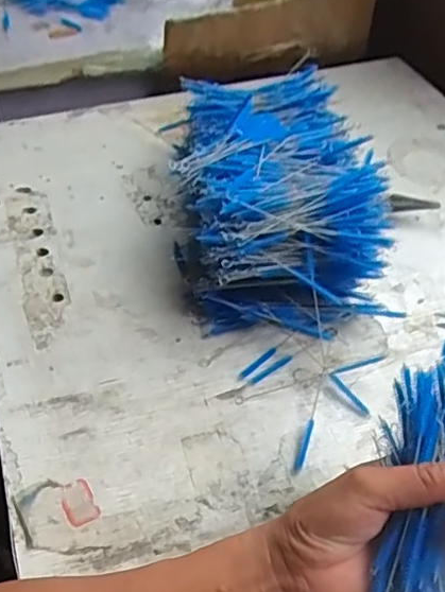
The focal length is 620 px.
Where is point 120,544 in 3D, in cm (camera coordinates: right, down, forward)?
(-7.3, 17.8, 41.3)

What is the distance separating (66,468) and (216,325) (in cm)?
18.9

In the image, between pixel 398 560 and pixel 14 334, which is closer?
pixel 398 560

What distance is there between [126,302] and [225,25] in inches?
17.43

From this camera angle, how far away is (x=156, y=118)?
0.836 meters

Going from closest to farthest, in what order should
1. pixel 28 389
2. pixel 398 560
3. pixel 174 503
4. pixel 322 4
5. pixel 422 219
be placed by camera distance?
1. pixel 398 560
2. pixel 174 503
3. pixel 28 389
4. pixel 422 219
5. pixel 322 4

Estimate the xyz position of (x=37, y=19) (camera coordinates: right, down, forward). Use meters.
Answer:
(-0.266, -0.381, 0.948)

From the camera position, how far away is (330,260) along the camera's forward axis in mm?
539

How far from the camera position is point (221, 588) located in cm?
32.9

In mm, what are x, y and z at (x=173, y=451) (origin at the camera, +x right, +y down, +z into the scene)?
(-39, 123, 472)

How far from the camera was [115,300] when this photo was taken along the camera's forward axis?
58.8 centimetres

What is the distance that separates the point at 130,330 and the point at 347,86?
509 millimetres

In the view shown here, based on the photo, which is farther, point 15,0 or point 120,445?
point 15,0

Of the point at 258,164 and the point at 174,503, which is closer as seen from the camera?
the point at 174,503

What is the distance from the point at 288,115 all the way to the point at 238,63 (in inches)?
11.49

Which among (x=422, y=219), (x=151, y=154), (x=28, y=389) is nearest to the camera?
(x=28, y=389)

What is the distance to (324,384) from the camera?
0.525 m

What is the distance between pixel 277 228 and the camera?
530 millimetres

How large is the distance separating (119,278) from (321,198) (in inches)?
8.01

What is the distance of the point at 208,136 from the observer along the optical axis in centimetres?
66.3

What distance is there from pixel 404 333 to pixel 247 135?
230mm

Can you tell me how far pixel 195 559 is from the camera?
1.131 ft

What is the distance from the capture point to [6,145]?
78.5 centimetres
